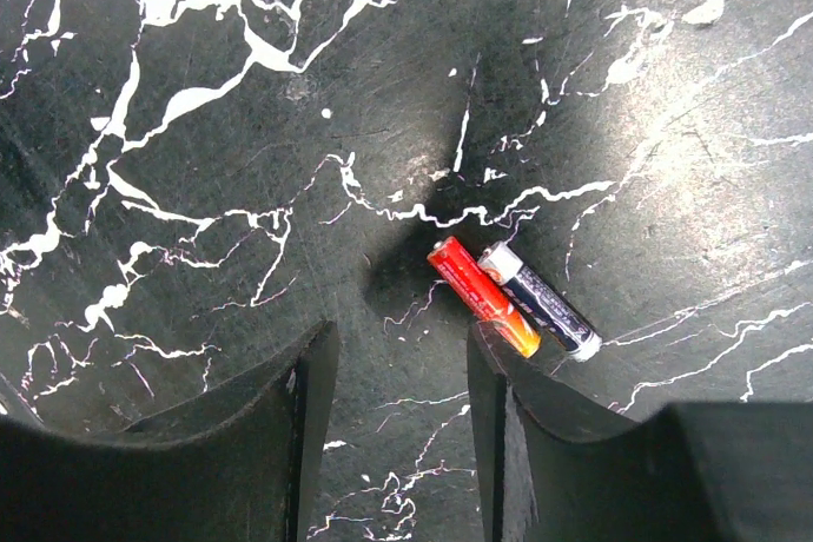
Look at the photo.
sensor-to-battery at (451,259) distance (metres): 0.15
